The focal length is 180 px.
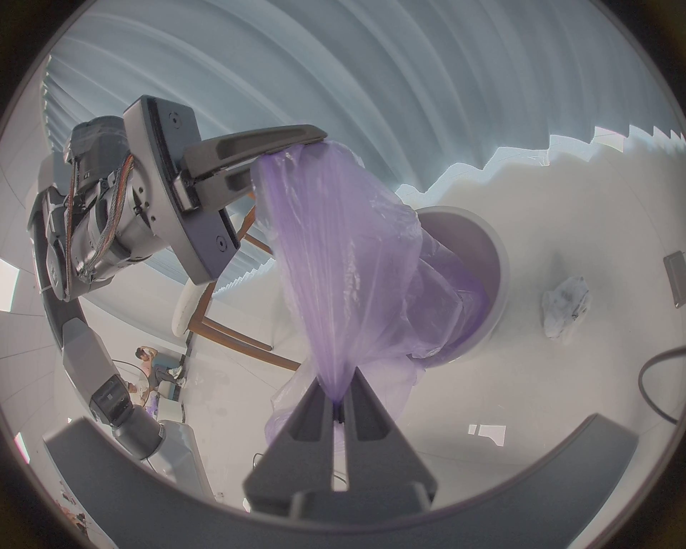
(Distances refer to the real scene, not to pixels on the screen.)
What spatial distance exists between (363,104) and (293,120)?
198mm

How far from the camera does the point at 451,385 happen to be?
1.000 ft

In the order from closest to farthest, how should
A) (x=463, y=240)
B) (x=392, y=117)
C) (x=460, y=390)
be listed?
1. (x=463, y=240)
2. (x=460, y=390)
3. (x=392, y=117)

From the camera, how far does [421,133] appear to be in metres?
0.434

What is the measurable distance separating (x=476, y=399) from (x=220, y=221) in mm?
451

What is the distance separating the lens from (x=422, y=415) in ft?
1.013

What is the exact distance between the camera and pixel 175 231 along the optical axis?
0.224 feet

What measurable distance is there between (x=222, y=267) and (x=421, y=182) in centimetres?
62.1

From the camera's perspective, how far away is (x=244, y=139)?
0.067m

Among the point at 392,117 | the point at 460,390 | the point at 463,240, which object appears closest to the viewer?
the point at 463,240

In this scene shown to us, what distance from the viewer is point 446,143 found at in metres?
0.453

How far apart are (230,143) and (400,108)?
53.7 cm

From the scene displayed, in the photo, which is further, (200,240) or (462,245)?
(462,245)

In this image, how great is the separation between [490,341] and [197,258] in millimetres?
445

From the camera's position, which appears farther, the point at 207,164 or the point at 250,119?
the point at 250,119

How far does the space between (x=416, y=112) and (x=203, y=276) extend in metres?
0.617

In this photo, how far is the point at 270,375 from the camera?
0.721m

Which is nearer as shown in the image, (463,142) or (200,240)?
(200,240)

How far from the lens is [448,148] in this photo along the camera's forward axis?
1.521 feet

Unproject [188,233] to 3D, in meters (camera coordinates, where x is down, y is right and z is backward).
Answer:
(-0.020, -0.074, -0.072)

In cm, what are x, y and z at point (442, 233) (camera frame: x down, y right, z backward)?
(-6.3, 15.1, -25.5)

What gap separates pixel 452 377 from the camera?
0.311m

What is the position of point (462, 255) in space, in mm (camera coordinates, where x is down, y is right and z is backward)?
(-29, 178, -243)
